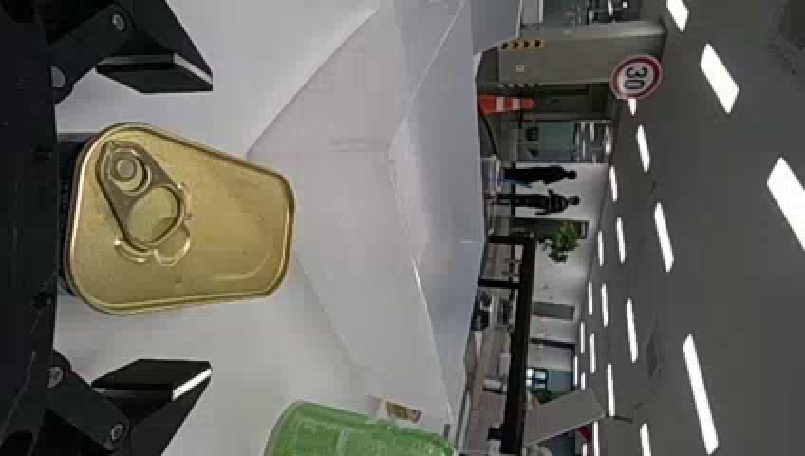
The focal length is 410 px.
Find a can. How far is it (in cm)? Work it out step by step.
Location: (179, 223)
Edge pixels: (178, 137), (178, 306)
Size in pixels = 306 - 137 = 169 px
True size ≈ 5.8 cm
Distance = focal length · true size / size in pixels = 410 · 5.8 / 169 = 14.1 cm
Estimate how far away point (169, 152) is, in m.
0.134
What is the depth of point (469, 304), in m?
0.514
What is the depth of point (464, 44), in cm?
42.9
